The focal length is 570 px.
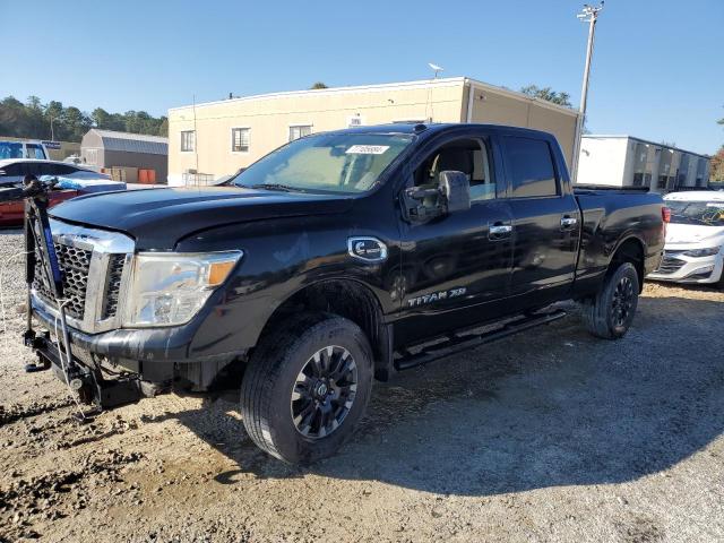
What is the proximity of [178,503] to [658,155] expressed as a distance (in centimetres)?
4324

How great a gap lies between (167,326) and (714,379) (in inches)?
192

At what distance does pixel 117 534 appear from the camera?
2693mm

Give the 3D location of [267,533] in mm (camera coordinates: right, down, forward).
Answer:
(-454, 1258, 2752)

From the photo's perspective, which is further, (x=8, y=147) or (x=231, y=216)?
(x=8, y=147)

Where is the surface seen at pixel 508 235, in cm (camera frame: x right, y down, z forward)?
(113, -28, 442)

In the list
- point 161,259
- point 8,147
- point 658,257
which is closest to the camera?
point 161,259

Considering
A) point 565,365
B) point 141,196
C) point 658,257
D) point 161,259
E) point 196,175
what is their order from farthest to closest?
point 196,175, point 658,257, point 565,365, point 141,196, point 161,259

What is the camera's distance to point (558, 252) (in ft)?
16.6

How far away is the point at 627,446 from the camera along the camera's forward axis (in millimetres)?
3809

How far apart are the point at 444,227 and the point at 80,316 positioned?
2269 mm

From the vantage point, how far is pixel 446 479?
10.9ft

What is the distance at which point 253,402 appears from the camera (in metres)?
3.10

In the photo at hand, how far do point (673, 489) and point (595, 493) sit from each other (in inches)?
19.6

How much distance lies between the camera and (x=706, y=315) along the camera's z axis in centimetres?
792

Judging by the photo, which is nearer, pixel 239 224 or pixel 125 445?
pixel 239 224

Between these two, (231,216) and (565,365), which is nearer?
(231,216)

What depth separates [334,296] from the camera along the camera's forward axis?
3643mm

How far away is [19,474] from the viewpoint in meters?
3.14

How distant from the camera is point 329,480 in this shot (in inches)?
129

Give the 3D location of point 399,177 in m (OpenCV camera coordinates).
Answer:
(0.25, -0.62, 3.73)

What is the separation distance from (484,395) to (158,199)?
2.89 metres

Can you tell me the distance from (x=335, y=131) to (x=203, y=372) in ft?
8.40
